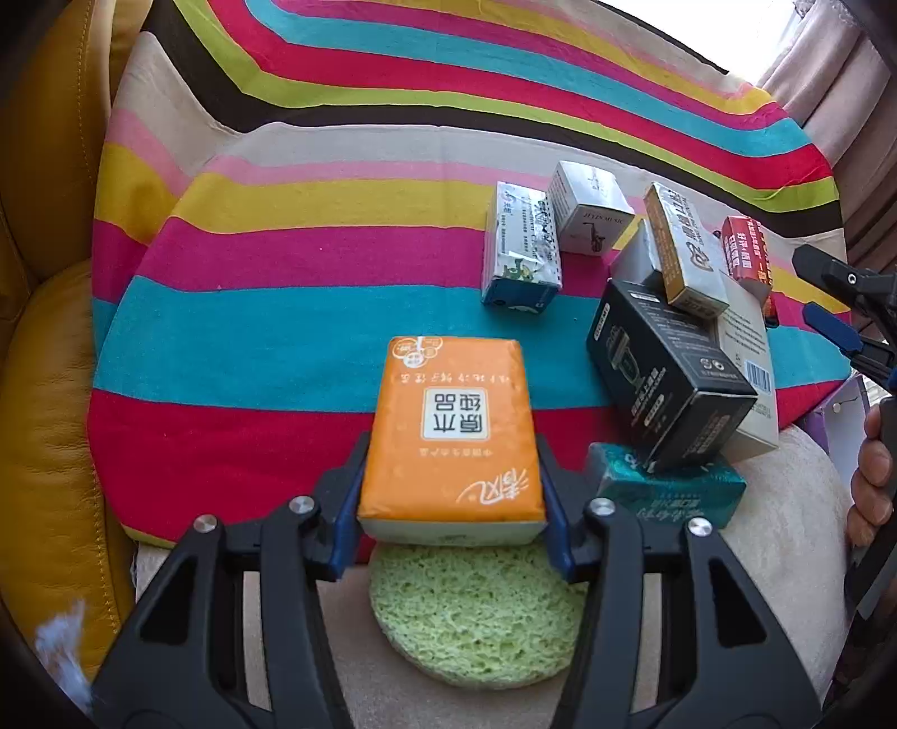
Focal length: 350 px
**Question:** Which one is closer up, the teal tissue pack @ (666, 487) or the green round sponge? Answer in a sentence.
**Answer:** The green round sponge is closer to the camera.

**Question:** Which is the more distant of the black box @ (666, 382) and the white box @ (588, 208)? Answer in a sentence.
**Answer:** The white box sits farther back.

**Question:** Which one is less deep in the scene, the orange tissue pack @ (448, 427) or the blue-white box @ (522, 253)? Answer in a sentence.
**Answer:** The orange tissue pack sits closer.

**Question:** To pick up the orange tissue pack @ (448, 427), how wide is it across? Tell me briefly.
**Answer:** Close to 1.9 inches.

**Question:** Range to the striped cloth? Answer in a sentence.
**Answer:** I'd estimate 6.1 inches.

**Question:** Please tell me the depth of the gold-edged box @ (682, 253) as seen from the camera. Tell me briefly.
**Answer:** 5.1 inches, roughly.

